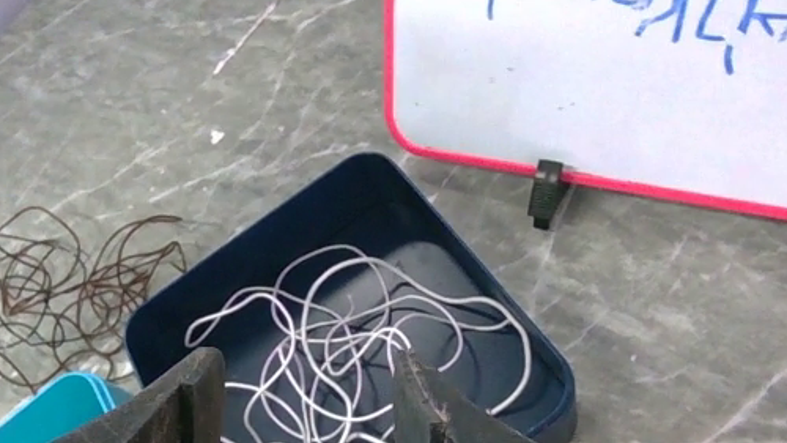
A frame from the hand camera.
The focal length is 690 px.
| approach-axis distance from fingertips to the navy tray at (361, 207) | 22.6 cm |
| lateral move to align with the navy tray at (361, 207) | right by 2.2 cm |
